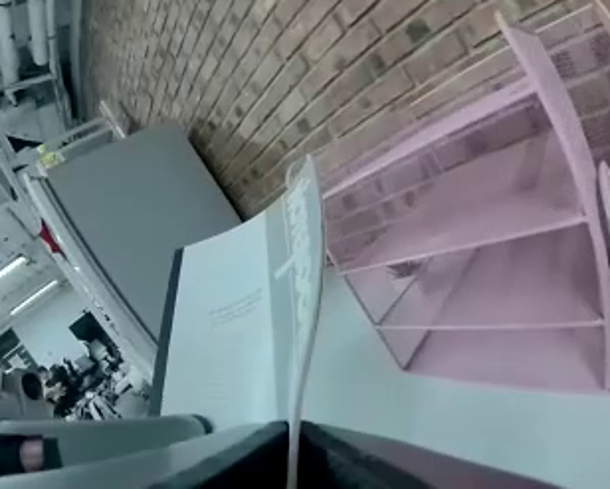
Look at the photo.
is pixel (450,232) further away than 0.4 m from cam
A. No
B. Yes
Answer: A
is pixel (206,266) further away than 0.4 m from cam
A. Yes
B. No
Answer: B
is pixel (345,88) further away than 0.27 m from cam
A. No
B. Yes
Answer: B
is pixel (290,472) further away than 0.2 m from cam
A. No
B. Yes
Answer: A
